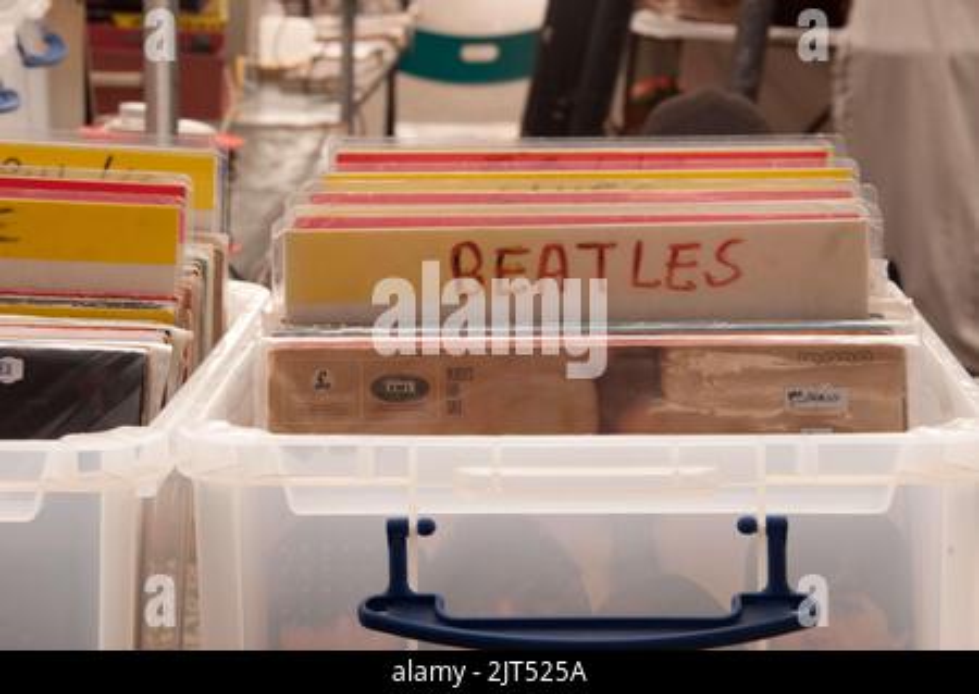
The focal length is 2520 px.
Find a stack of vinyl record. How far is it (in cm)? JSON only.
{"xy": [625, 303], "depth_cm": 132.1}
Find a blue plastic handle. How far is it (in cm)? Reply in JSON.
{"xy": [590, 631], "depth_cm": 122.3}
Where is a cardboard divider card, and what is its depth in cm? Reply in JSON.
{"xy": [601, 253], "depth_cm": 131.3}
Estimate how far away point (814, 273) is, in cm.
132.2
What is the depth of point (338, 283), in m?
1.316
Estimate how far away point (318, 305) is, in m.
1.321
